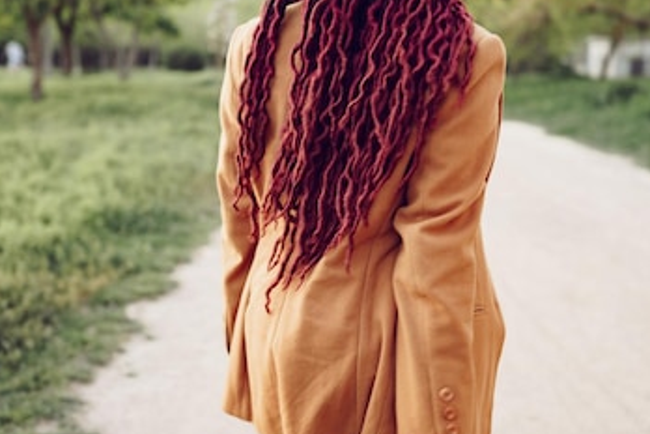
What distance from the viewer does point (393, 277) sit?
160 centimetres

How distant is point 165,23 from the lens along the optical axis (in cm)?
3496

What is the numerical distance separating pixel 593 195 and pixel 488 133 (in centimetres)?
850

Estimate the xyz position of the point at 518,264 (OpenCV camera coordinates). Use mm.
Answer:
(1459, 357, 6684)

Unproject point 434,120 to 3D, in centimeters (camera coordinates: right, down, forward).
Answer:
(19, -17, 155)

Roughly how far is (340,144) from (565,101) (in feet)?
66.1

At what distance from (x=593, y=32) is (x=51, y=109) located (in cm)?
1664

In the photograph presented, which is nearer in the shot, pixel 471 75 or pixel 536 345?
pixel 471 75

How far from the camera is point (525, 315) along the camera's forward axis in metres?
5.57

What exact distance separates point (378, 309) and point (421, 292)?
0.11 m

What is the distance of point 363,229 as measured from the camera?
1.63m

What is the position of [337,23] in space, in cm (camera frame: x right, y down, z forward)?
(2, -36, 161)

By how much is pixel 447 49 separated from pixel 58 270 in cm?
540

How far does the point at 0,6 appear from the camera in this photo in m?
22.9

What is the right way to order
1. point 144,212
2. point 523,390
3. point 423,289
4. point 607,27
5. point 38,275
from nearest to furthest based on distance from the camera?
point 423,289
point 523,390
point 38,275
point 144,212
point 607,27

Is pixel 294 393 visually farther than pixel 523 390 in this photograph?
No

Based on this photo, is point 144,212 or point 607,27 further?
point 607,27

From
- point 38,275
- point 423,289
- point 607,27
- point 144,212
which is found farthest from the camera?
point 607,27

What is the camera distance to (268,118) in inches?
69.5

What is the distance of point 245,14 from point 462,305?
4488cm

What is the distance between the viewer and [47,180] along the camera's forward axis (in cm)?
957

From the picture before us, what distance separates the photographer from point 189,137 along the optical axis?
14.4 meters

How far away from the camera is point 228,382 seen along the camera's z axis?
1.93 metres
